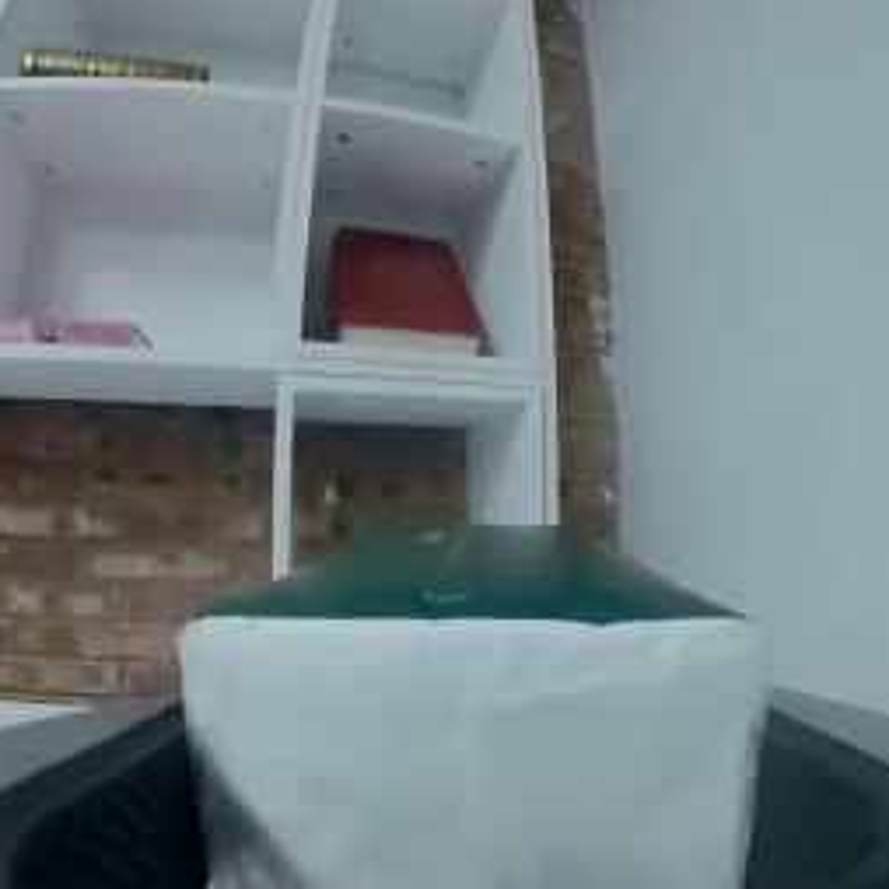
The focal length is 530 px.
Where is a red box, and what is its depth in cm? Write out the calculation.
Pixel: (400, 292)
Opposite edges: (326, 282), (475, 298)
Apparent size = √((475 − 326)² + (298 − 282)²) = 150 px
Real size ≈ 19.2 cm
Depth = focal length × real size / apparent size = 530 × 19.2 / 150 = 67.8 cm
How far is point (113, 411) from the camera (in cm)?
70.3
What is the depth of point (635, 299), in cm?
96.3
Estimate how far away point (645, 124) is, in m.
0.917
